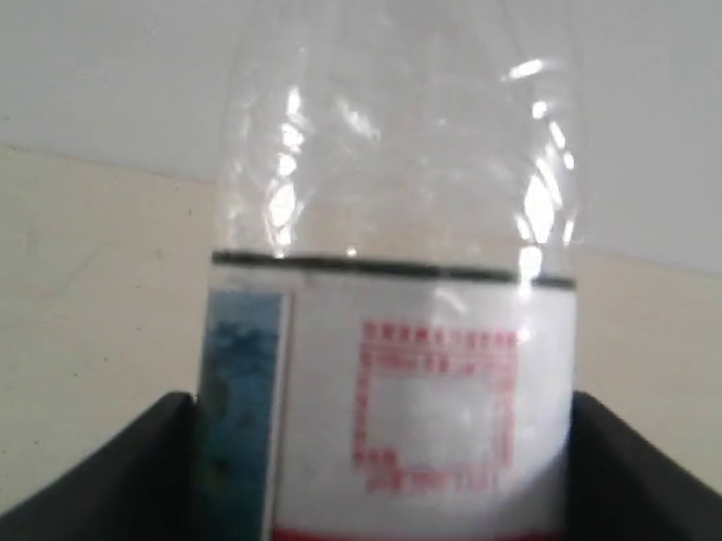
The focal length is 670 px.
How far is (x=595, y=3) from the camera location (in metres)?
0.31

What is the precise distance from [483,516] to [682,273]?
34.5cm

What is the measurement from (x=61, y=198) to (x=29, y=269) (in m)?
0.06

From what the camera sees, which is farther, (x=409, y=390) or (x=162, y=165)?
(x=162, y=165)

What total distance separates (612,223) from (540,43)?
0.12m

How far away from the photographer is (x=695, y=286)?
0.38 metres

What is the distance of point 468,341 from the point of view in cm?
9.2

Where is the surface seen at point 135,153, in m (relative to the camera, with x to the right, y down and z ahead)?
(-0.116, -0.061, 0.353)

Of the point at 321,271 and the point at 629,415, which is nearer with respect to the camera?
the point at 321,271

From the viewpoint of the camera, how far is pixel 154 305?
266 millimetres

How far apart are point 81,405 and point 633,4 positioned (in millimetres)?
283

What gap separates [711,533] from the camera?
0.244 feet

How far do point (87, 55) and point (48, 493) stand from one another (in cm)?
28.6

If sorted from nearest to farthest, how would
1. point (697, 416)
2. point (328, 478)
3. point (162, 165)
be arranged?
1. point (328, 478)
2. point (697, 416)
3. point (162, 165)

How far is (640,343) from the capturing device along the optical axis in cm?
31.8

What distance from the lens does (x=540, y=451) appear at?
0.10 metres

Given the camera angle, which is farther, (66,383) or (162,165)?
(162,165)

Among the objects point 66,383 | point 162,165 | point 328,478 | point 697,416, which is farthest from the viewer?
point 162,165

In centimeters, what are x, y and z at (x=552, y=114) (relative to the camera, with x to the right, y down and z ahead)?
(9.5, -7.7, 33.3)

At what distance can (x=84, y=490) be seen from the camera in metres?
0.09

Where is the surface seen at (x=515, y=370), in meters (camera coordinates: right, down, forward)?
(0.022, 0.014, 0.095)

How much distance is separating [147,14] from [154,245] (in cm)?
10.8

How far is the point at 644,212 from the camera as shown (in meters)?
0.37
